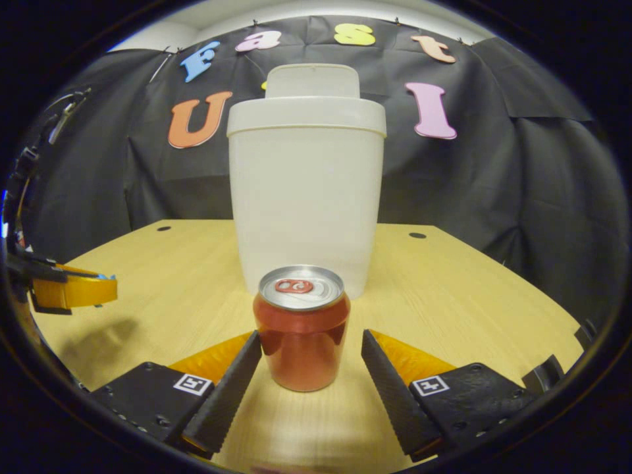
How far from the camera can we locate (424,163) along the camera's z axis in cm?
64.2

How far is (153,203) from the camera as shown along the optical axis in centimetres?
75.9

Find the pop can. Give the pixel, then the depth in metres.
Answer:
(302,329), 0.114 metres

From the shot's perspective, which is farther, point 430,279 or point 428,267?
point 428,267

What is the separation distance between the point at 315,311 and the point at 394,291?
24.5 cm

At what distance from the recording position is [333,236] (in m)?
0.27

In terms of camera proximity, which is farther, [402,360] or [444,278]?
[444,278]

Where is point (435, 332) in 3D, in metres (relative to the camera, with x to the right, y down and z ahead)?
(0.154, 0.137, 0.213)

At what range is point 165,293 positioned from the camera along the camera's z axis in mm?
270

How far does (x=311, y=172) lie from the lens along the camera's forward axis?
0.23 m

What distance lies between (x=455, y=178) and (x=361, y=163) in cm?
64.7

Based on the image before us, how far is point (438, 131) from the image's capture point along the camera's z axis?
0.58m

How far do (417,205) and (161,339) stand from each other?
82.2 centimetres

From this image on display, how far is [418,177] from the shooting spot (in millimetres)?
666

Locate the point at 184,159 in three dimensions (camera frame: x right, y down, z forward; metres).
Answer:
(-0.543, -0.370, 0.695)

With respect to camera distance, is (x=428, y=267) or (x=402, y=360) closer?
(x=402, y=360)

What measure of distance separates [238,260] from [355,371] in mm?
334

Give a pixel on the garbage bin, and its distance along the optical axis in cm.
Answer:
(306, 197), 24.5 cm

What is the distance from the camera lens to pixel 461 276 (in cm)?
34.9
